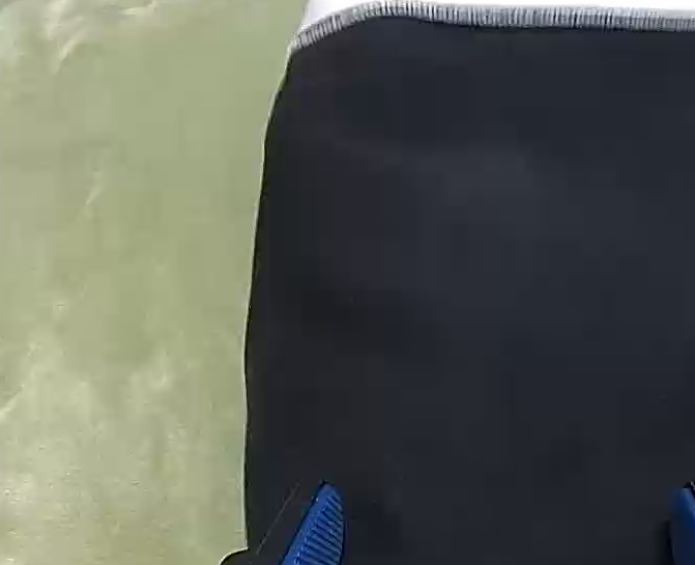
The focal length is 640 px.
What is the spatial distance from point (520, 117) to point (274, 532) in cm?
16.0

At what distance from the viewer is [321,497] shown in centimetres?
11.2

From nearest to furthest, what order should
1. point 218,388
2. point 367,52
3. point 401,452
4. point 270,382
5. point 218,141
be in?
point 401,452, point 270,382, point 218,388, point 367,52, point 218,141

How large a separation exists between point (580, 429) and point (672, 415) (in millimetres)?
23

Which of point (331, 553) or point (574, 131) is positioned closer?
point (331, 553)

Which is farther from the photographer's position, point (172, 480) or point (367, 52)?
point (367, 52)

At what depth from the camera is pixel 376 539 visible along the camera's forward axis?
0.404 ft

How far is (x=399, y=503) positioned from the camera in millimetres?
128

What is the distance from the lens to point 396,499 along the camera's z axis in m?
0.129

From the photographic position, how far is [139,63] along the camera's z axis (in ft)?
1.353

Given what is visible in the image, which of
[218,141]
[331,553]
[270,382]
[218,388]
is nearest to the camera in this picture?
[331,553]

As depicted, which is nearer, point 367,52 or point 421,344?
point 421,344

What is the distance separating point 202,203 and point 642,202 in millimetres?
181

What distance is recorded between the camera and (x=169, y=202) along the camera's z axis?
0.281 metres

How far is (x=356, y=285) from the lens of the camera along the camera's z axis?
0.169 meters

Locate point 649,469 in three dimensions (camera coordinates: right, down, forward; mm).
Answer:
(64, 40, 122)

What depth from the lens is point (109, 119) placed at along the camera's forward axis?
359mm

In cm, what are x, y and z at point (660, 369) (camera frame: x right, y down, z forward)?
(7.4, 2.0, 13.7)

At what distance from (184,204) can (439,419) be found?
0.179 meters

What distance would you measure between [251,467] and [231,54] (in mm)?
311

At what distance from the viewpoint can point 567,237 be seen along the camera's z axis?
17.1 cm

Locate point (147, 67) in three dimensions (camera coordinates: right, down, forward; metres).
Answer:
(-0.141, -0.143, 0.403)

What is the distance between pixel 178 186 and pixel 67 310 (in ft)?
0.260
